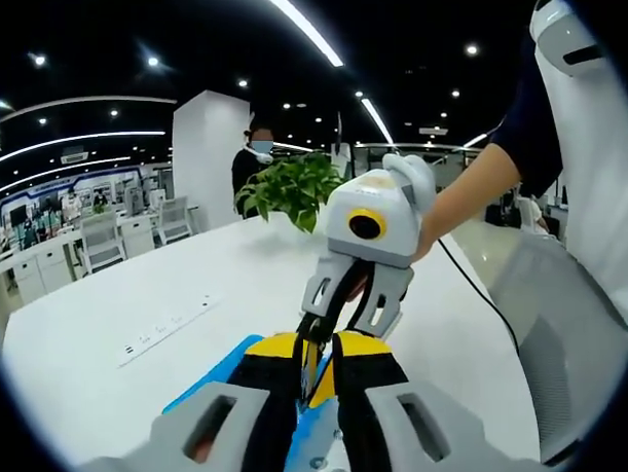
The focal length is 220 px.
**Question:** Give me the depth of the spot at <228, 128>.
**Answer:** 3.042 metres.

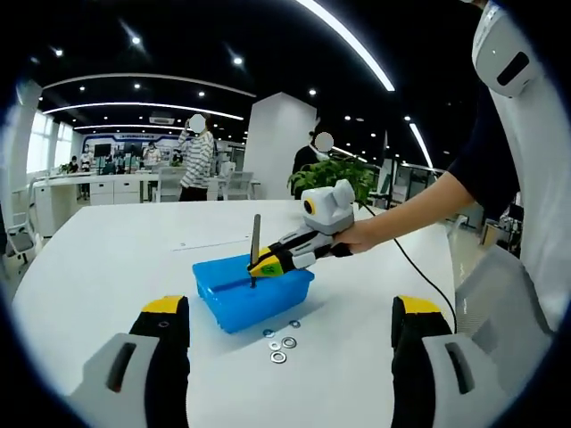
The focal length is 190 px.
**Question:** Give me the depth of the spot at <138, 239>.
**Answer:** 0.397 metres.

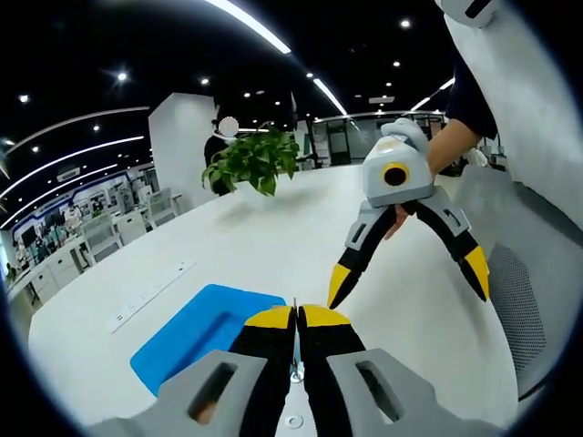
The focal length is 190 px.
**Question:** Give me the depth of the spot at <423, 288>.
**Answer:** 0.219 metres.

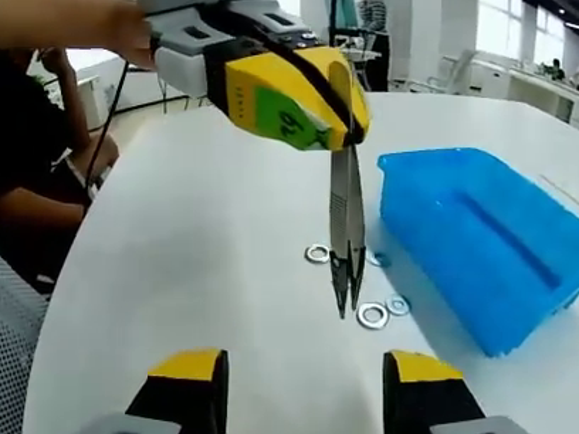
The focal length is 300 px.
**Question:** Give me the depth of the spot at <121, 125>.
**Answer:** 3.123 metres.

